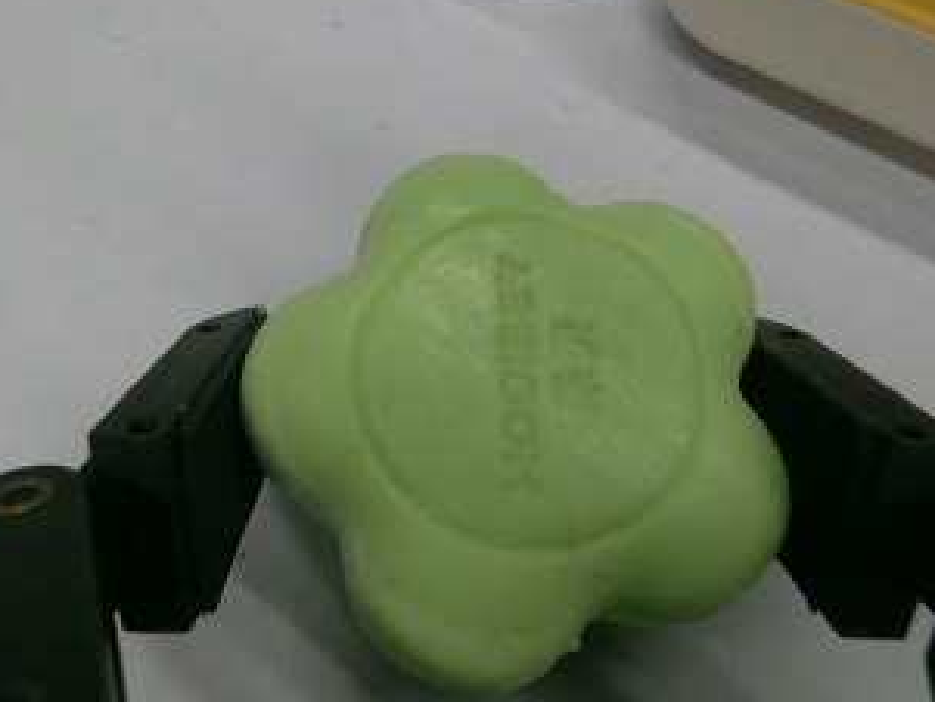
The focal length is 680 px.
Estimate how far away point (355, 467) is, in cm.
6.7
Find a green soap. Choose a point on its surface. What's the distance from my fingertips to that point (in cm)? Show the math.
Where the fingertips would meet: pixel (484, 368), depth ~ 11.2 cm
Green soap: pixel (501, 420), depth ~ 6.6 cm
Ahead = object depth - fingertip depth = 6.6 - 11.2 = -4.6 cm
Right of the fingertips ~ -0.2 cm
Down from the fingertips ~ 0.2 cm
Total distance = sqrt(ahead**2 + right**2 + down**2) = sqrt((-4.6)**2 + (-0.2)**2 + 0.2**2) = 4.6 cm
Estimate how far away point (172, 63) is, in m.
0.142
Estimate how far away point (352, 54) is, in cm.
14.2
